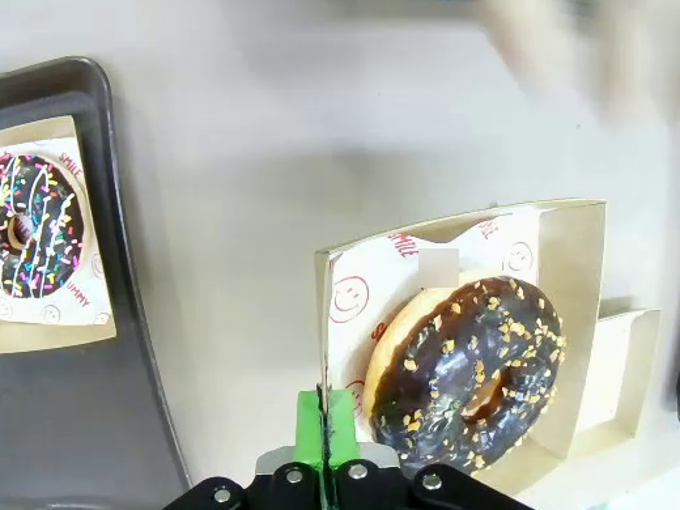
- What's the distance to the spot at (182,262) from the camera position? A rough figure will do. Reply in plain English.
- Seen from the camera, the spot at (182,262) lies at a depth of 31 centimeters.
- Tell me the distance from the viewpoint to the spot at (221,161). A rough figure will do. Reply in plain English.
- The spot at (221,161) is at a depth of 30 centimeters.
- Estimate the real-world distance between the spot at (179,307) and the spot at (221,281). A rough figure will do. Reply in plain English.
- The spot at (179,307) and the spot at (221,281) sit about 4 centimeters from each other.
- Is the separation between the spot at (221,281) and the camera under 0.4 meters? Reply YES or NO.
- YES
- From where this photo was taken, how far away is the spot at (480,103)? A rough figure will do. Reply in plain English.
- In camera coordinates, the spot at (480,103) has a depth of 31 centimeters.
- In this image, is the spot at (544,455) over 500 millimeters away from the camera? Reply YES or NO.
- NO
